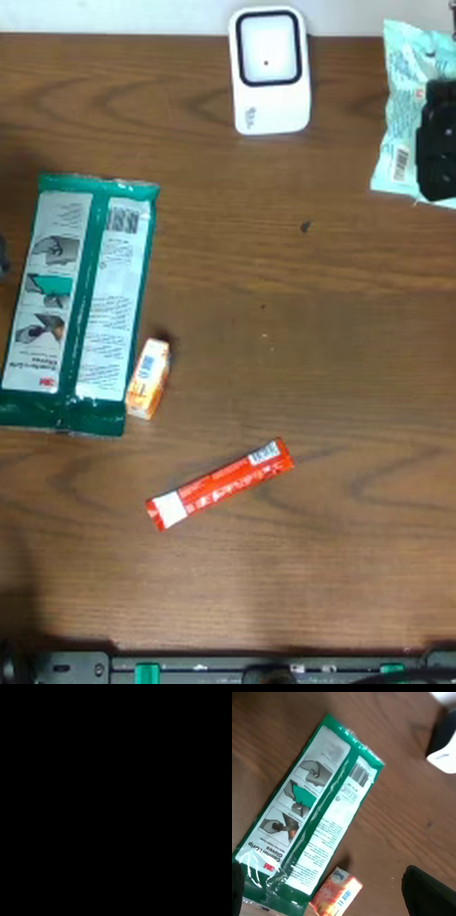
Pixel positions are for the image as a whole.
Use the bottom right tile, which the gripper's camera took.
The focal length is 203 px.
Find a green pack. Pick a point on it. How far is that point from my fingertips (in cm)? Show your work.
Where the fingertips would meet: pixel (322, 875), depth ≈ 9.5 cm
Green pack: pixel (311, 823), depth ≈ 31.3 cm
Forward = object depth − fingertip depth = 31.3 − 9.5 = 21.8 cm
Right of the fingertips ≈ -1.9 cm
Down from the fingertips ≈ -0.4 cm
Total distance = √(forward² + right² + down²) = √(21.8² + (-1.9)² + (-0.4)²) = 21.9 cm
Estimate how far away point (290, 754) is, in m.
0.314
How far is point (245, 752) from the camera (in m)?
0.287
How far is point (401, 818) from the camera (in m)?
0.405
